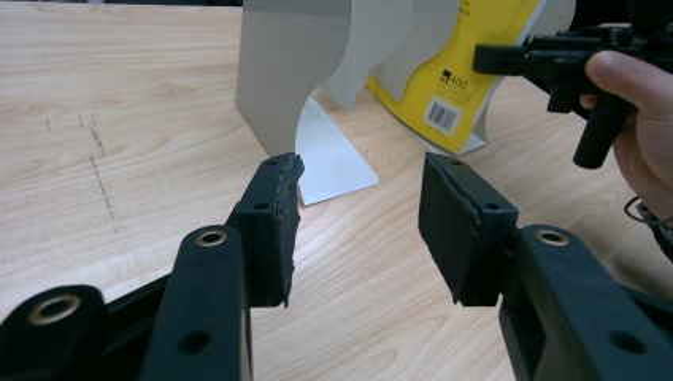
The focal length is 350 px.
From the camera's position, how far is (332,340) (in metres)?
0.209

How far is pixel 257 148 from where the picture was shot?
303mm

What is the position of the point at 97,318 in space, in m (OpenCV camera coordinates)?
(-0.040, 0.021, 0.057)

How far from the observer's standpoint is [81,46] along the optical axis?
0.332m

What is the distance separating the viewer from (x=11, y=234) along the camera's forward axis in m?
0.199

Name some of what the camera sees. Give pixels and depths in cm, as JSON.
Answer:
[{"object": "rack", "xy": [294, 72], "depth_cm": 22.7}, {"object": "book", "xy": [467, 88], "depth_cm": 32.9}]

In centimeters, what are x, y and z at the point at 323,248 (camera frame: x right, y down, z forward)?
(-1.0, 4.2, 25.1)

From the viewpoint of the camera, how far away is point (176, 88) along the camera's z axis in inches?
12.94

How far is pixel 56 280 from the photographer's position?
0.190 m

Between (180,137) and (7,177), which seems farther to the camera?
(180,137)

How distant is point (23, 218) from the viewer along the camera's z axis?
20.8 cm

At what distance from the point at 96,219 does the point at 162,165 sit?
0.061 metres

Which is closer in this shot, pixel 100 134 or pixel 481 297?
pixel 481 297

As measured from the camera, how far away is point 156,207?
0.778 ft

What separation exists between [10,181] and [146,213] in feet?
0.280

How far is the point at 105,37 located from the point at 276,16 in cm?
24.1

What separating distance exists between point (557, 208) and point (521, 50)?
18.1cm

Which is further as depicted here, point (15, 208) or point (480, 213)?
point (15, 208)
